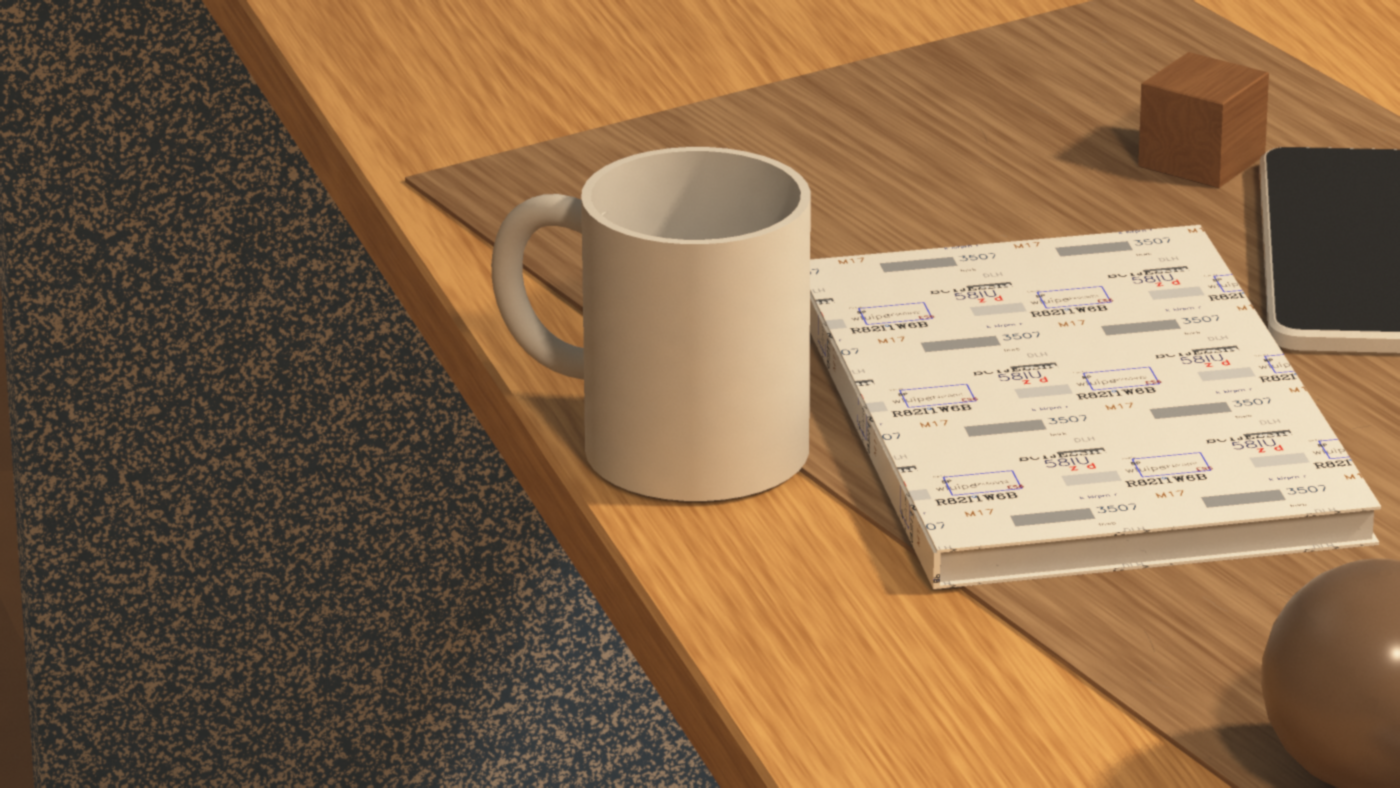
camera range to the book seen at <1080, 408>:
1.78 meters.
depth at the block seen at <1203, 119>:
1.95 meters.
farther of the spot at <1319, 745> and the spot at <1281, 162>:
The spot at <1281, 162>.
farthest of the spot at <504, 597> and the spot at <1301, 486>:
The spot at <504, 597>.
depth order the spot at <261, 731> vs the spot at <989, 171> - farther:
The spot at <261, 731>.
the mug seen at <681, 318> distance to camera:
1.73 meters.
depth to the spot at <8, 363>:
2.67 meters.
